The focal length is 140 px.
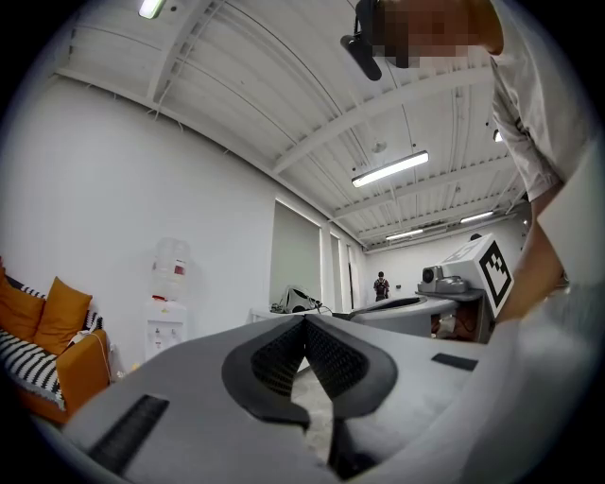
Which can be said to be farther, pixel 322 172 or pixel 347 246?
pixel 347 246

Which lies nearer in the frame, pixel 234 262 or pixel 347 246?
pixel 234 262

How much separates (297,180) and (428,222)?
4386mm

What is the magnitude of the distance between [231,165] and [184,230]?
3.686ft

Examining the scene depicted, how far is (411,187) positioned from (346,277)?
113.45 inches

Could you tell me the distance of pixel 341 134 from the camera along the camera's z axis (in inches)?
66.57

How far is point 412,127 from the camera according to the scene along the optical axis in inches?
53.89

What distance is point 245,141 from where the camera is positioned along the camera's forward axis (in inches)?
68.35

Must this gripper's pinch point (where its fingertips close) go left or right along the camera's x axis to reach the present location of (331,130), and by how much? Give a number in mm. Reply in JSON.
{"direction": "right", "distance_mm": 335}

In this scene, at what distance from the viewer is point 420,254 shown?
425.4cm

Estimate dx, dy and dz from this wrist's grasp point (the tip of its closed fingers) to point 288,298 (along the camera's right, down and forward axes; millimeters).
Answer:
(-185, 658, 1601)

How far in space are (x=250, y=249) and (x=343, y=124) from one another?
1899mm

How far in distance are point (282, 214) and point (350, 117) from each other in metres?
1.796

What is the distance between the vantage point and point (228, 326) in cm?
126.0

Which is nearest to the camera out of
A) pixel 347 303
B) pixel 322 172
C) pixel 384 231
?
pixel 322 172

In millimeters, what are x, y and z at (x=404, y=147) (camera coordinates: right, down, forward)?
(1595, -1482, 1726)

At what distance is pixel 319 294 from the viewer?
285.0 cm

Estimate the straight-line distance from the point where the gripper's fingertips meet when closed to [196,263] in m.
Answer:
1.517

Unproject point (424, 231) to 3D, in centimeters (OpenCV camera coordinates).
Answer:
(421.0, -36.6, 403.6)

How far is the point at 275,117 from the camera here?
146.1cm

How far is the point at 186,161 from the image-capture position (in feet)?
4.104

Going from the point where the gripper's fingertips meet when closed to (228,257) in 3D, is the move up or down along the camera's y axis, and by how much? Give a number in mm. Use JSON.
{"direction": "down", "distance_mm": 124}

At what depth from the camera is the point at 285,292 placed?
5.757ft

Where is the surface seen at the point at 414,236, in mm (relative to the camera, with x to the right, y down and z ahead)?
(3981, -175, 4330)

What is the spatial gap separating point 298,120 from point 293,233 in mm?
1803

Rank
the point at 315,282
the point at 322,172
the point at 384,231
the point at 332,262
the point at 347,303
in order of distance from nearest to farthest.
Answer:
the point at 322,172, the point at 315,282, the point at 332,262, the point at 347,303, the point at 384,231

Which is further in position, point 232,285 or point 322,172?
point 322,172
